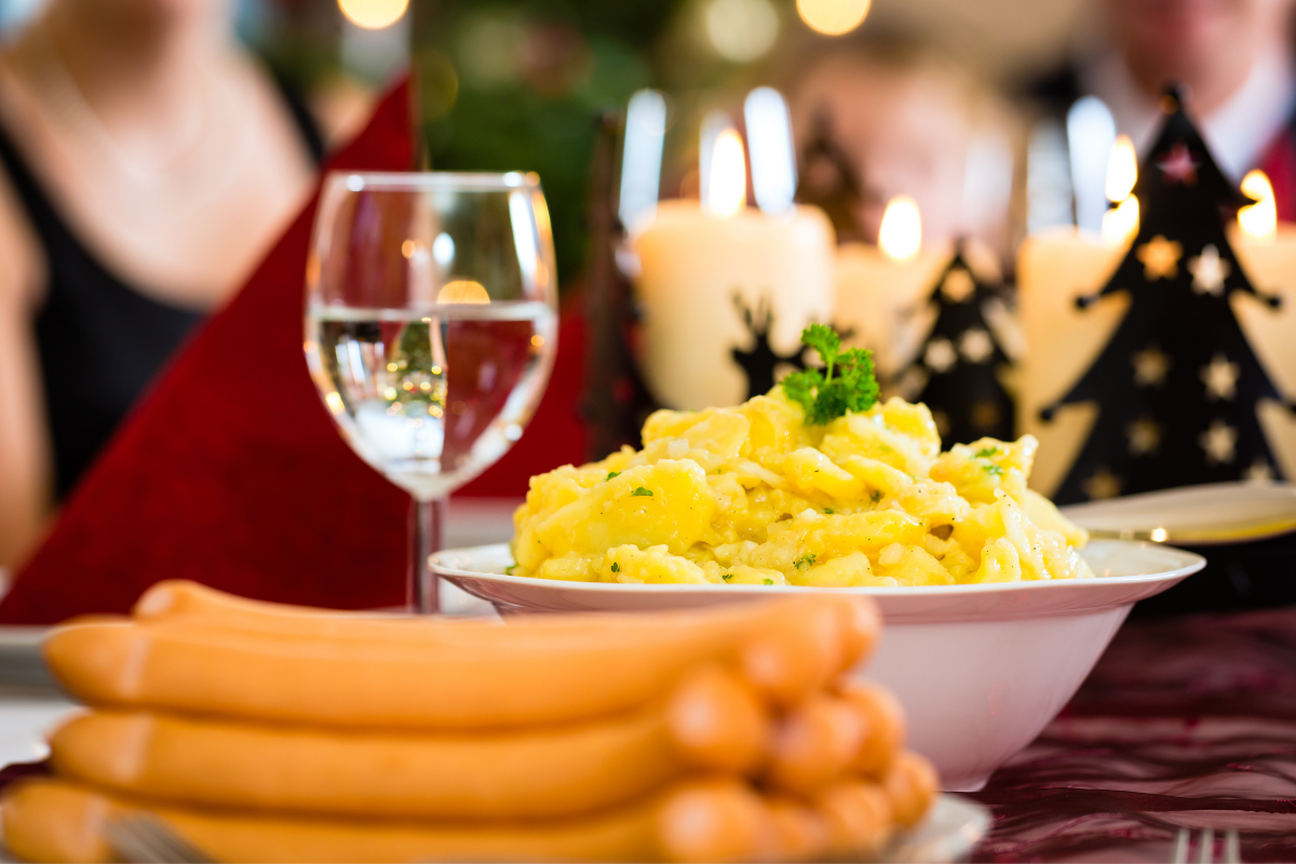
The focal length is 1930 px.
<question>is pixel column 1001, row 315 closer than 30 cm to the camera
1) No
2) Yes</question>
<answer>1</answer>
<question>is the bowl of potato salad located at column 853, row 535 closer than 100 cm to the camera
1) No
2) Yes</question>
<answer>2</answer>
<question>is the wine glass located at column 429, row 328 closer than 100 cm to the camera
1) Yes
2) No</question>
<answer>1</answer>
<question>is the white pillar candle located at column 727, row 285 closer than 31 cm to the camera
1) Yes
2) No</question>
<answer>2</answer>
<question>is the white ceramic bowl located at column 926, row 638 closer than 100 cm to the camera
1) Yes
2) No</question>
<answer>1</answer>
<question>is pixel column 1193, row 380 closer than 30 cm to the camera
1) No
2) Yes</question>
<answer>1</answer>
